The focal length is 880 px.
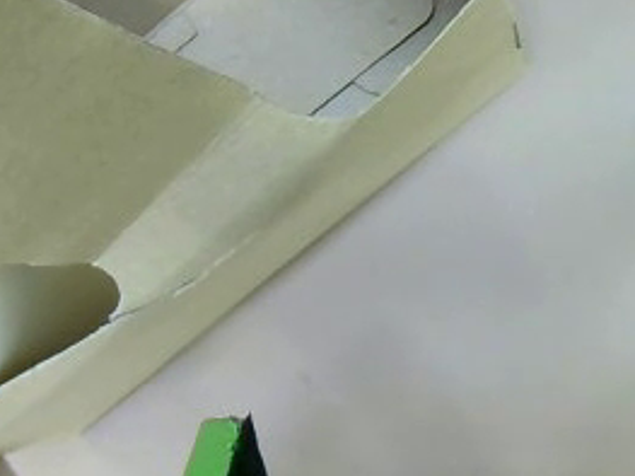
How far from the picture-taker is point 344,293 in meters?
0.249

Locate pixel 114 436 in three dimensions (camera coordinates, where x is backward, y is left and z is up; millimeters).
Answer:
(-271, 66, -63)

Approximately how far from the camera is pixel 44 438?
26.9cm

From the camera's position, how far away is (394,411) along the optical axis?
244mm

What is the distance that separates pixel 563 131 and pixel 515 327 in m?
0.055

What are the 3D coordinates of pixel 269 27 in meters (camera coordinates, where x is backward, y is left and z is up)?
(-0.257, 0.015, 0.062)

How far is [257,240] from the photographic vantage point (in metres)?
0.217

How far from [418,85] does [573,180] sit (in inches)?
2.53

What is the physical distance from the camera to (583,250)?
9.00 inches

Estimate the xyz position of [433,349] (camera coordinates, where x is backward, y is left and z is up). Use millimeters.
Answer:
(-241, -32, -31)

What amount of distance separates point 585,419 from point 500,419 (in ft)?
0.077

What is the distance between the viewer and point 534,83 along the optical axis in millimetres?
233

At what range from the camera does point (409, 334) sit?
9.56 inches

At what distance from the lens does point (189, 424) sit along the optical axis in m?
0.263

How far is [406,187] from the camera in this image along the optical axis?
244 mm

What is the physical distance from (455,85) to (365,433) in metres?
0.102
